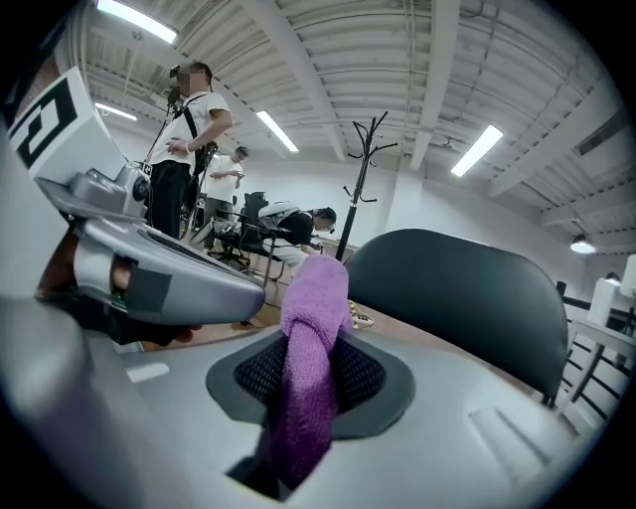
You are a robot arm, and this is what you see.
### How much distance separates the camera from the purple cloth at x=310, y=349 in centimetres?
Approx. 8 cm

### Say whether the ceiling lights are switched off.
No, the ceiling lights are on.

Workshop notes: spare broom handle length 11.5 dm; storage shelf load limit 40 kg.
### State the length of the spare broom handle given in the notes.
11.5 dm

### what is distance of pixel x=331, y=149 to the camera
Report lengths in centimetres.
Approx. 314 cm

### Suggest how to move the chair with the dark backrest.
Grip the top of its backrest firmly.

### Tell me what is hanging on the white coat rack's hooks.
The coat rack is black, not white, and its hooks look empty.

